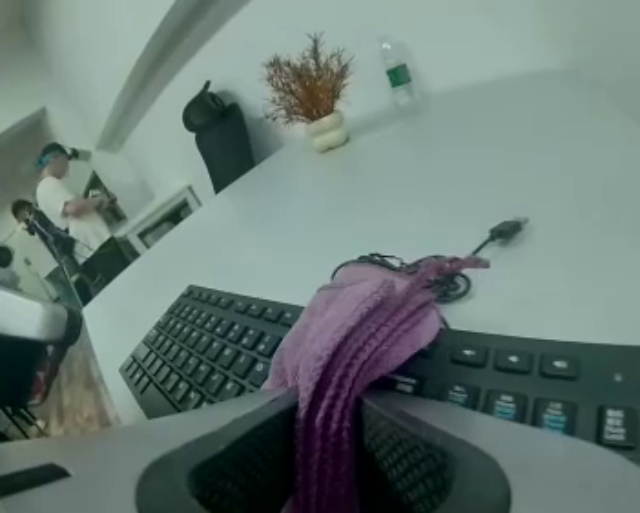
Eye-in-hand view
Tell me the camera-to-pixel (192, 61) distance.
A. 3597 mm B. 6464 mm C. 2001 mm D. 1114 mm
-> D. 1114 mm
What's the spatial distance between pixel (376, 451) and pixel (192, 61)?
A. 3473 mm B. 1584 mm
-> B. 1584 mm
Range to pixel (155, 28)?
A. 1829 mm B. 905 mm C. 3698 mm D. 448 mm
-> B. 905 mm
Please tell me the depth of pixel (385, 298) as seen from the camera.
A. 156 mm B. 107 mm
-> B. 107 mm
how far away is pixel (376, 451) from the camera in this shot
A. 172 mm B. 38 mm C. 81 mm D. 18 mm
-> C. 81 mm
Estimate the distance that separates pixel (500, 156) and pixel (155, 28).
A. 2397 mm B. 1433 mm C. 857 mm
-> B. 1433 mm
